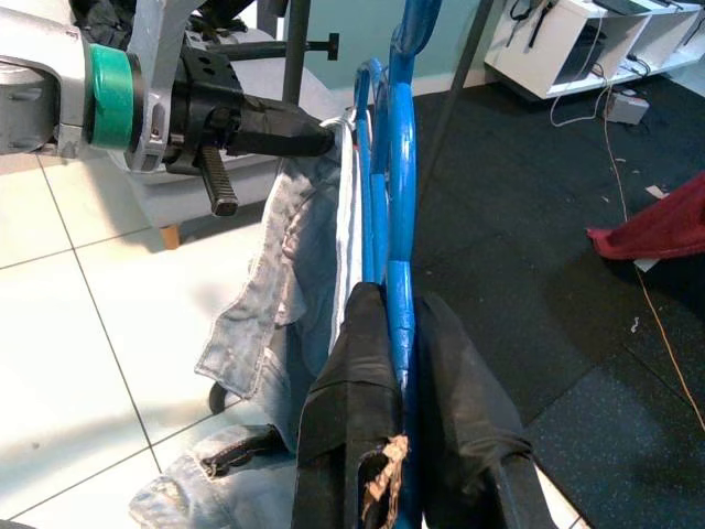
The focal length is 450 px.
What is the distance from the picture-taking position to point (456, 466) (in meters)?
0.06

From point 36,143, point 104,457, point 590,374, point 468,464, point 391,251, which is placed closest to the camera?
point 468,464

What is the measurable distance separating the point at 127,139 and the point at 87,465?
0.78 meters

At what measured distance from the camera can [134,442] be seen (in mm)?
819

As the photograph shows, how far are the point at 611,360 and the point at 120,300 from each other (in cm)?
117.9

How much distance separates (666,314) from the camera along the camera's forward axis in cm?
124.1

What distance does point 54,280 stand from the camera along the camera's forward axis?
100.2 cm

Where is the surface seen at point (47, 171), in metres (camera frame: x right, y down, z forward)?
(-0.830, -0.244, 1.214)

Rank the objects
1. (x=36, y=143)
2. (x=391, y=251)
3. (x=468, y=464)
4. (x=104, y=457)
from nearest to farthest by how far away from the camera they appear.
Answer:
(x=468, y=464), (x=391, y=251), (x=36, y=143), (x=104, y=457)

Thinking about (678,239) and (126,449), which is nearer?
(126,449)

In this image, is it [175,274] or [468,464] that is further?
[175,274]

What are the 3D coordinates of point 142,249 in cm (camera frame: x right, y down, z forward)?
(-51.5, -2.8, 109.5)

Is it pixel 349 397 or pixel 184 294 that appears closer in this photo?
pixel 349 397

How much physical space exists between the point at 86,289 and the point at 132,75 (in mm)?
938

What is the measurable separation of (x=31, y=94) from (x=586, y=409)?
113.2 cm

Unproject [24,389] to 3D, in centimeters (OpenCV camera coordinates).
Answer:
(-62.2, 24.4, 84.8)

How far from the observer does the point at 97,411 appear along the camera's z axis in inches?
33.15

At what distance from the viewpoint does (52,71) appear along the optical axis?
0.20 metres

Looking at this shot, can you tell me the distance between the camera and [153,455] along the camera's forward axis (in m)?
0.81

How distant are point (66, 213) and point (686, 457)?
5.106ft

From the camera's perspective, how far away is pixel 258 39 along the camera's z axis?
47.34 inches

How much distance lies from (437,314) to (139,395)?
0.94 metres

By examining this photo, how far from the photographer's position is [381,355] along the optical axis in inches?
2.77
